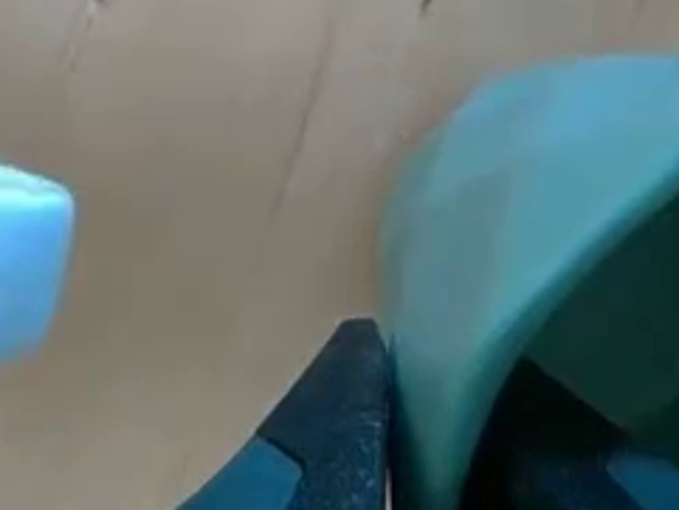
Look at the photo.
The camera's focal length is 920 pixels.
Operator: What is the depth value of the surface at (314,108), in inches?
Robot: 6.8in
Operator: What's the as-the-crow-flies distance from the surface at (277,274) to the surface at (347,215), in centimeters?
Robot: 1.8cm
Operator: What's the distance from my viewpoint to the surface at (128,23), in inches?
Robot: 6.5in
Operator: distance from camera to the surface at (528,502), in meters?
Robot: 0.069m
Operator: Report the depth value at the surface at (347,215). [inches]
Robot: 6.9in
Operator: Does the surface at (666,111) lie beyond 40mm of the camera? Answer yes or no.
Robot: yes
